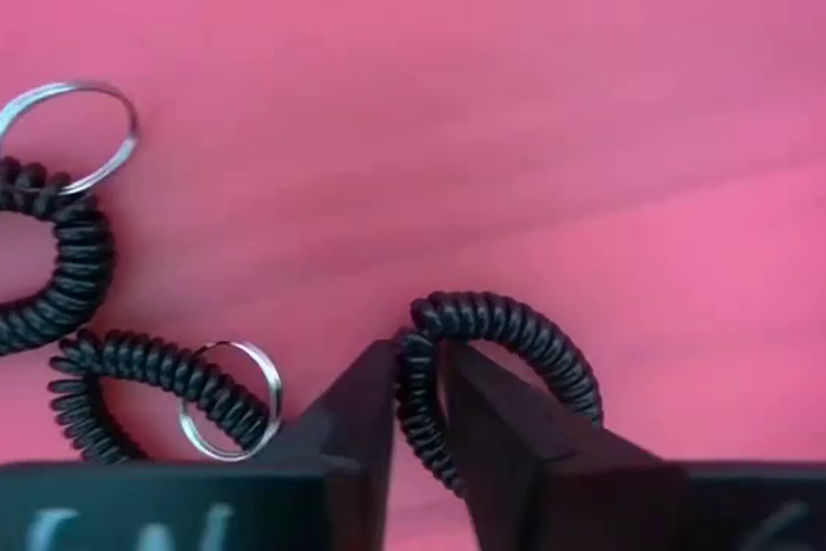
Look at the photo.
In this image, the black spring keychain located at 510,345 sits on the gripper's right.
